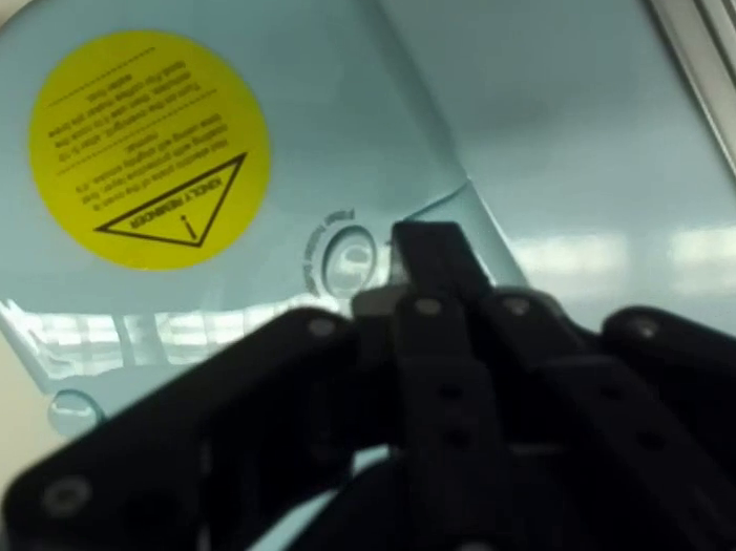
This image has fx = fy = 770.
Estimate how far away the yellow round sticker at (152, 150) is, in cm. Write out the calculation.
True span ≈ 6.4 cm
Edges: (29, 150), (270, 150)
Span in pixels = 270 − 29 = 241 px
Distance from the camera = focal length × true span ÷ span in pixels = 770 × 6.4 ÷ 241 = 20.4 cm
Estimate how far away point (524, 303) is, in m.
0.128
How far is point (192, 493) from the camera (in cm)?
8.9
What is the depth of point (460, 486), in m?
0.080
